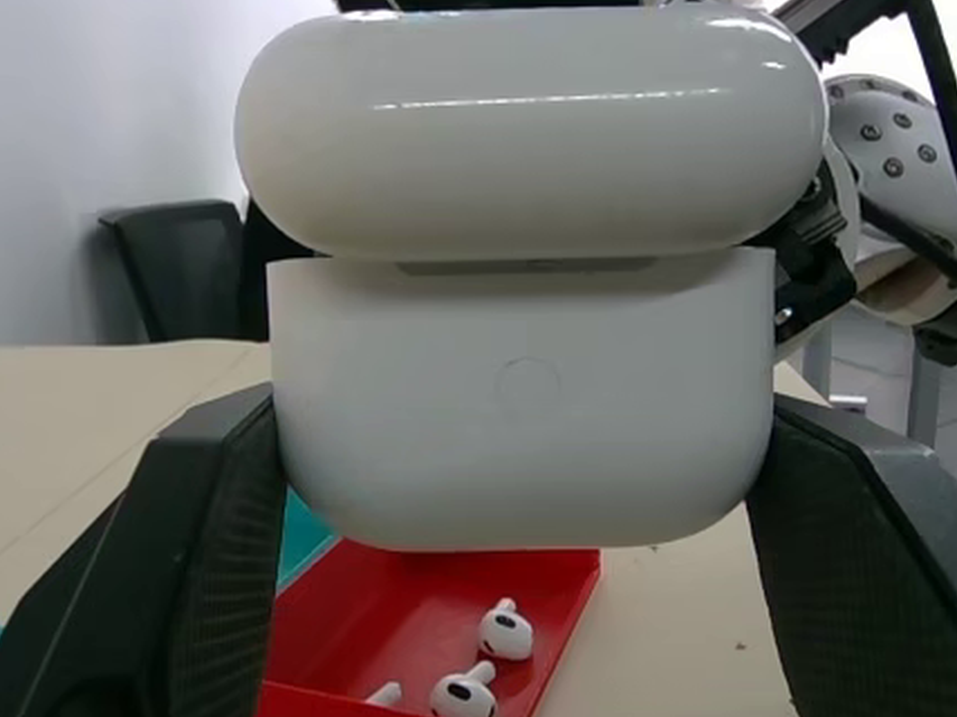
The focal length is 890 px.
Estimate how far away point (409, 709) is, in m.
0.290
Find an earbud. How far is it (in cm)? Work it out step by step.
Position in the image: (462, 702)
Endpoints: (431, 699), (494, 699)
Size in pixels = 494 - 431 = 63 px
Real size ~ 1.9 cm
Distance = focal length * real size / size in pixels = 890 * 1.9 / 63 = 26.8 cm
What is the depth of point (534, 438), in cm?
8.6
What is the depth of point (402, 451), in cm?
8.7
